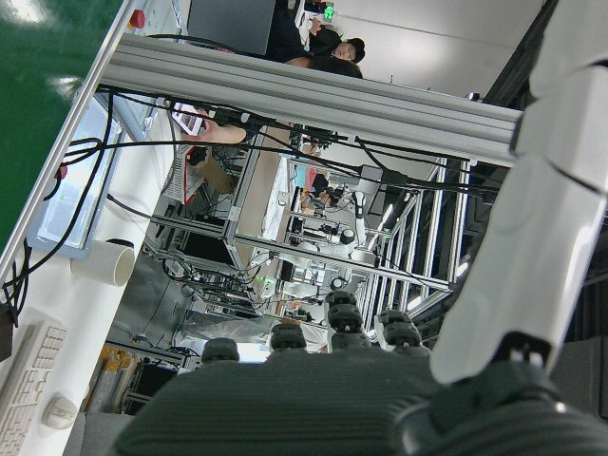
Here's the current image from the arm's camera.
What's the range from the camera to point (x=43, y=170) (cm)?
Maybe 32 centimetres.
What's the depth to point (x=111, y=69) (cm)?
54 centimetres.
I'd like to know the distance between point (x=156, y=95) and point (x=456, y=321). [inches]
22 inches
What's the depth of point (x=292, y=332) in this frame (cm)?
22 centimetres, roughly.
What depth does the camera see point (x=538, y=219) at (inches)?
I'd estimate 3 inches.
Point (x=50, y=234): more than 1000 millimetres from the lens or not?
no
